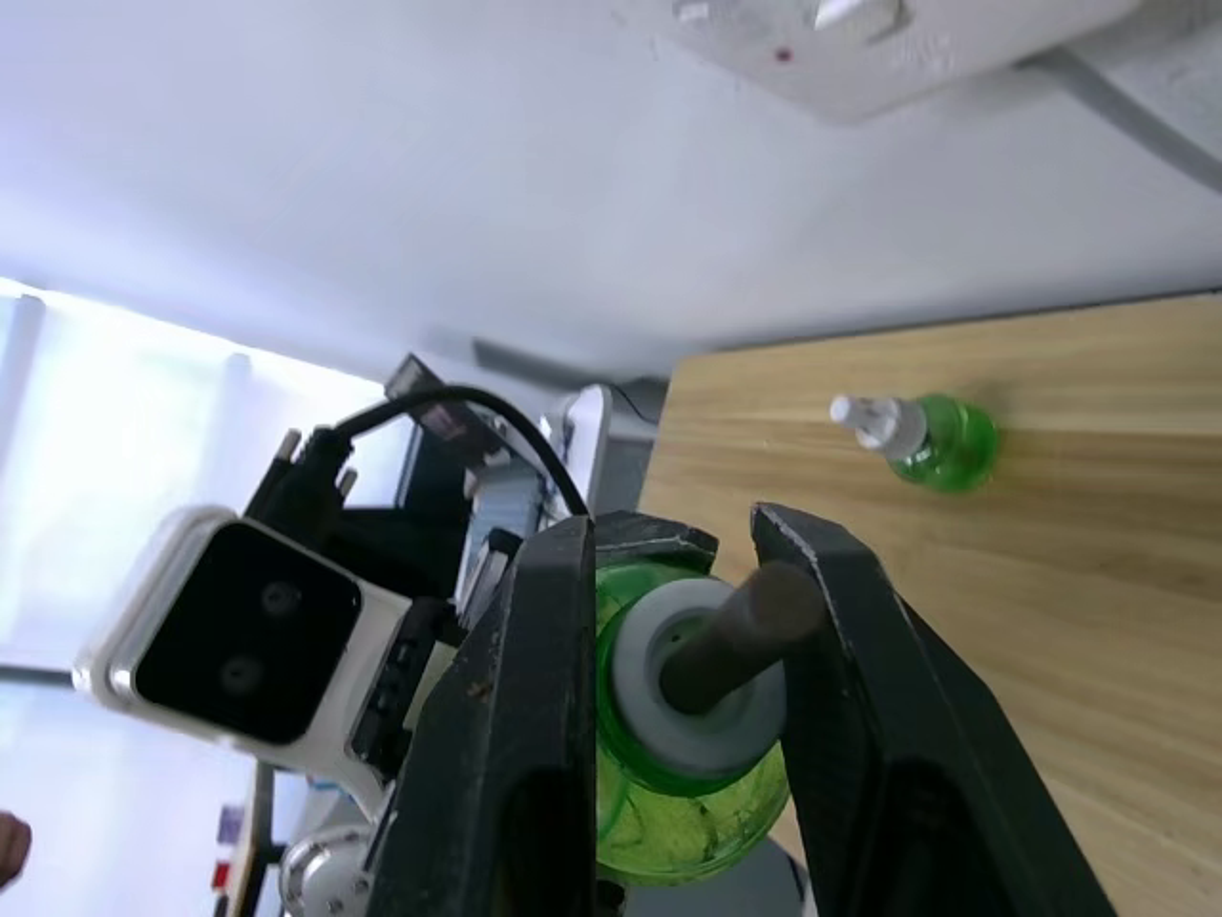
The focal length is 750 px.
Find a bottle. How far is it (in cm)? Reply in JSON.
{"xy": [936, 440], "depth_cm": 35.7}
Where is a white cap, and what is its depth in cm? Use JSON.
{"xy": [888, 425], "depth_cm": 34.2}
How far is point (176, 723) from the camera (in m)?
0.157
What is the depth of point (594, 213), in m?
0.505
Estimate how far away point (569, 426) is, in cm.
100.3
